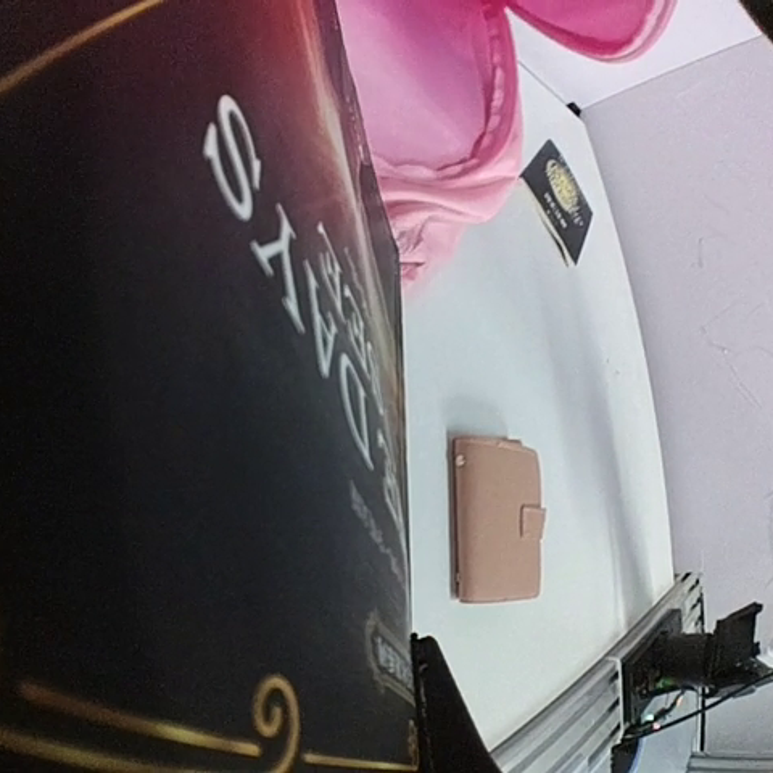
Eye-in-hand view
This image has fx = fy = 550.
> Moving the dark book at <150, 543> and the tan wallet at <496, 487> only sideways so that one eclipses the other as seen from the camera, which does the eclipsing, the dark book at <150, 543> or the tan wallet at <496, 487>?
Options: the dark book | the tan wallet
the dark book
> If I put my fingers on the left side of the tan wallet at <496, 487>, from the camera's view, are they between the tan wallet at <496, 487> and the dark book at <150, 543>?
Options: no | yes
yes
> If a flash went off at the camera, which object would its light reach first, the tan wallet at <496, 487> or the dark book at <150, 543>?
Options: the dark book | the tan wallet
the dark book
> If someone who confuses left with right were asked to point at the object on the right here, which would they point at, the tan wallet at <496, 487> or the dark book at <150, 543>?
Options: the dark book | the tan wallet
the dark book
